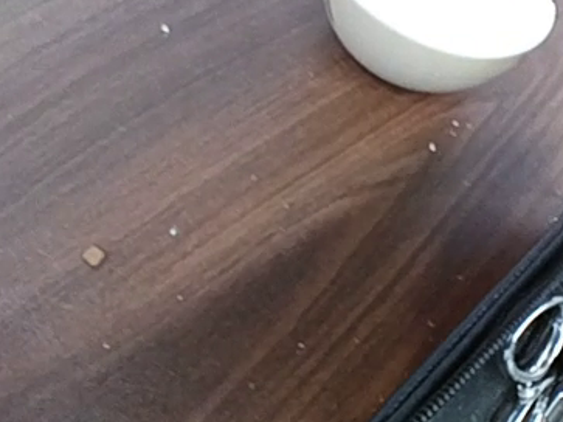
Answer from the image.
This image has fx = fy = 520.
**Question:** The surface at (506, 245) is how far from the camera?
[A] 11 centimeters [B] 23 centimeters
**Answer:** B

**Question:** Is the surface at (157, 141) more distant from the camera than 10 centimeters?
[A] No [B] Yes
**Answer:** B

**Question:** I need to know which of the surface at (348, 266) and the surface at (493, 112) is farther from the camera.
[A] the surface at (348, 266) [B] the surface at (493, 112)
**Answer:** B

**Question:** Where along the depth axis is the surface at (289, 39), counting from the camera?
[A] 27 centimeters [B] 13 centimeters
**Answer:** A

**Question:** Give me the range from the camera to the surface at (379, 151).
[A] 16 centimeters [B] 11 centimeters [C] 37 centimeters [D] 25 centimeters
**Answer:** D

**Question:** If I'm looking through this camera, how far away is the surface at (359, 278)?
[A] 46 centimeters [B] 10 centimeters [C] 22 centimeters
**Answer:** C

**Question:** Q: distance between the surface at (506, 245) and the surface at (493, 112)?
[A] 4 centimeters [B] 8 centimeters
**Answer:** B

